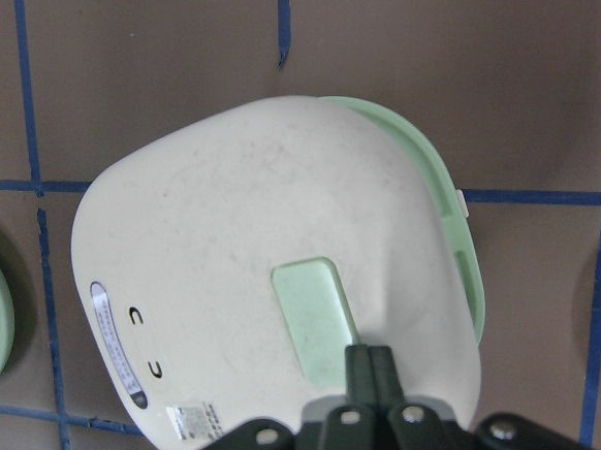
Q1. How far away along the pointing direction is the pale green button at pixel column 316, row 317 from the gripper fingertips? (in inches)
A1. 1.1 in ahead.

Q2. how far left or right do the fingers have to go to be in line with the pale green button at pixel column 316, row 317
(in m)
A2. Maybe 0.019 m to the left.

